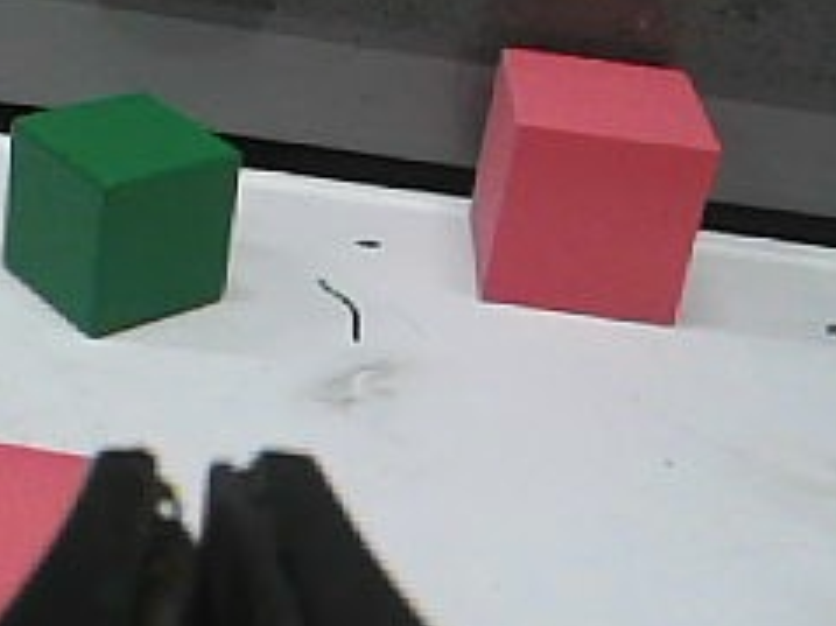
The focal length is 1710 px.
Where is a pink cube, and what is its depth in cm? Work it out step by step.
Pixel: (596, 166)
Edge pixels: (577, 308), (612, 62)
Span in the image = sqrt((612 - 577)**2 + (308 - 62)**2) = 248 px
Physical span ~ 7.9 cm
Depth = focal length * physical span / span in the image = 1710 * 7.9 / 248 = 54.5 cm
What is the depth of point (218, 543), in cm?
11.4
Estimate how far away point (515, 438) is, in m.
0.457
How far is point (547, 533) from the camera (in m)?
0.423
